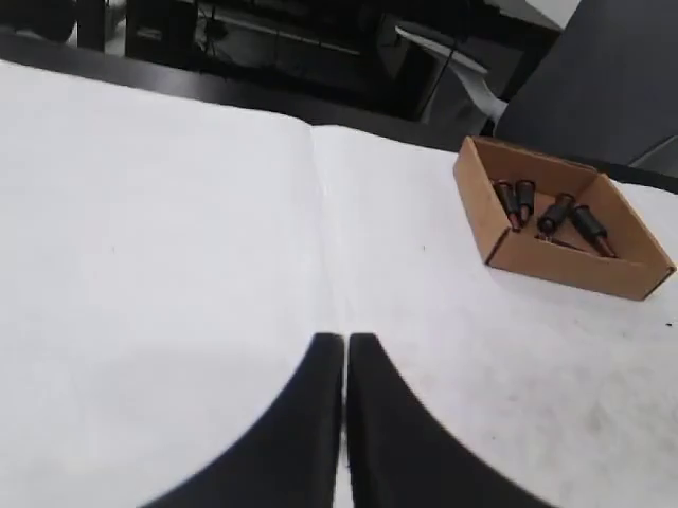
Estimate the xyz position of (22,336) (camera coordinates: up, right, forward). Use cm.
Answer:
(-4.9, -14.8, 24.7)

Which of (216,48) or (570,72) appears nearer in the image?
(570,72)

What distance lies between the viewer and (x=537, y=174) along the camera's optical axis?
0.539 metres

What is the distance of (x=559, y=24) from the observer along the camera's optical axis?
138.4 centimetres

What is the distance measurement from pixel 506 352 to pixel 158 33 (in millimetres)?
1511

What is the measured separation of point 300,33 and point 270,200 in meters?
2.746

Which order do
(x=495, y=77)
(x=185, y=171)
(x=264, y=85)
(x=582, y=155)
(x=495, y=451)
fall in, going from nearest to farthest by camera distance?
(x=495, y=451)
(x=185, y=171)
(x=582, y=155)
(x=495, y=77)
(x=264, y=85)

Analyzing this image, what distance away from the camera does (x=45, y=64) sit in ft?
1.497

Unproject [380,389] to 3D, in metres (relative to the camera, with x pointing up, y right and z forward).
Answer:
(-0.027, 0.007, 0.089)

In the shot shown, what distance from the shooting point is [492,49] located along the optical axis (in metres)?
1.345

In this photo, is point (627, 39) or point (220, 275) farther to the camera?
point (627, 39)

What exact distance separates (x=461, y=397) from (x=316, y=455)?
0.805ft

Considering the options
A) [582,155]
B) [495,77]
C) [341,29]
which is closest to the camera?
[582,155]

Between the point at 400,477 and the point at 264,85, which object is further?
the point at 264,85

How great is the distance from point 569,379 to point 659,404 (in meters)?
0.064

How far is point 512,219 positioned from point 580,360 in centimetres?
14.4

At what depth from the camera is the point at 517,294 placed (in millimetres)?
389

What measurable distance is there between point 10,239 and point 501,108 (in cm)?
119.6

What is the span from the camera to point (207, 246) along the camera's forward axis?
0.331 m

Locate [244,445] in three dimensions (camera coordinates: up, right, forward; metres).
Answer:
(-0.029, -0.013, 0.072)

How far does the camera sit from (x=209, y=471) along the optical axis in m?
0.065

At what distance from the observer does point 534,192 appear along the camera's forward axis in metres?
0.506

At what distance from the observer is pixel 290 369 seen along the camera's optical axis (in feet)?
0.906
